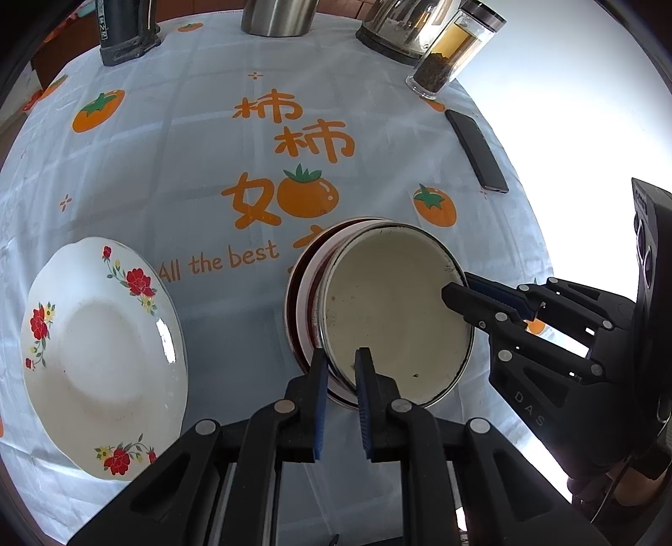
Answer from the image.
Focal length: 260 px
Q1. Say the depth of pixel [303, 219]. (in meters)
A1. Around 0.217 m

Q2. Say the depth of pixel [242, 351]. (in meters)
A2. Around 0.182 m

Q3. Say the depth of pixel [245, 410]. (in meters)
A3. Around 0.173 m

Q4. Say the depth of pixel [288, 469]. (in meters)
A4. Around 0.171 m

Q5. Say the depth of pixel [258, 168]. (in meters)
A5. Around 0.214 m

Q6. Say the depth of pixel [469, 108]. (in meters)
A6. Around 0.379 m

